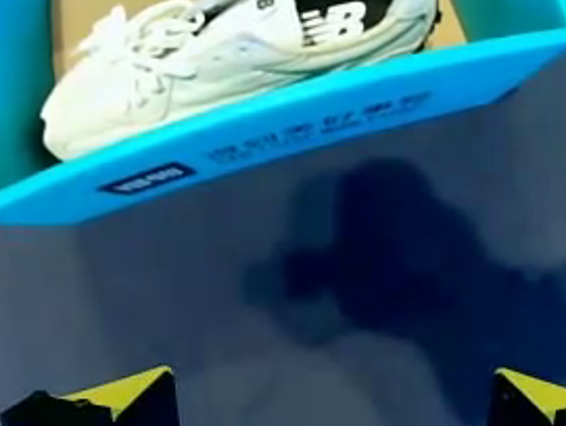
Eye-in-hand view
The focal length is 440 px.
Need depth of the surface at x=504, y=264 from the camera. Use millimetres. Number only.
320
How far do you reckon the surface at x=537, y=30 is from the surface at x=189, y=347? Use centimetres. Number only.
34.0
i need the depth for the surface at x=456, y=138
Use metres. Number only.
0.326
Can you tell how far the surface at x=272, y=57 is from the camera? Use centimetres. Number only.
22.6
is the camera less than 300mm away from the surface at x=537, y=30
yes
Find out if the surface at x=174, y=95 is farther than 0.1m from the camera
yes
